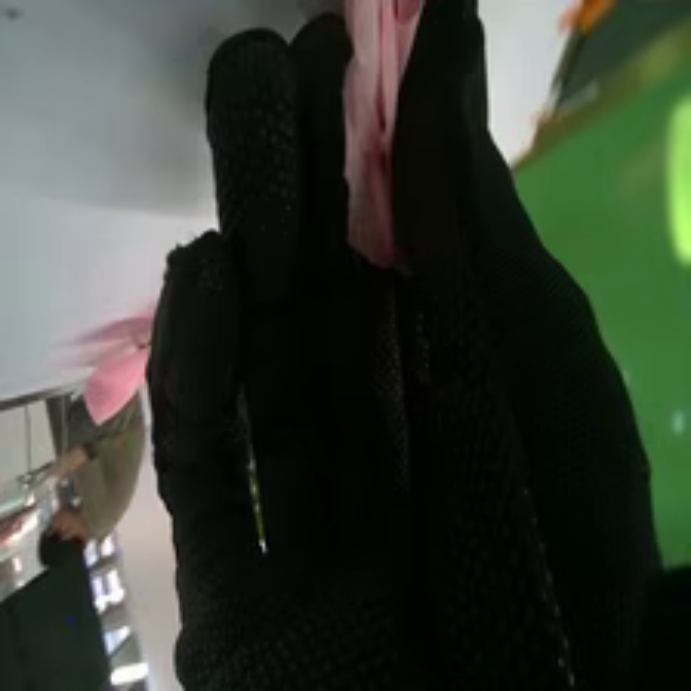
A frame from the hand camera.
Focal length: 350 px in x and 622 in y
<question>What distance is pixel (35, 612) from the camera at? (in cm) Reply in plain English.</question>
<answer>Measured from the camera, pixel (35, 612) is 61.1 cm away.</answer>
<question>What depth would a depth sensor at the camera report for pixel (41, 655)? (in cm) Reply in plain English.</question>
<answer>Measured from the camera, pixel (41, 655) is 60.6 cm away.</answer>
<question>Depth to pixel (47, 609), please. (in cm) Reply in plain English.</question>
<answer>Seen from the camera, pixel (47, 609) lies at a depth of 62.6 cm.</answer>
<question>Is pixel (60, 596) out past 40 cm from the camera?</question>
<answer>Yes</answer>
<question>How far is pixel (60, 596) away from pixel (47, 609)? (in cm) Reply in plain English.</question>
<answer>Straight-line distance, pixel (60, 596) to pixel (47, 609): 1.9 cm.</answer>
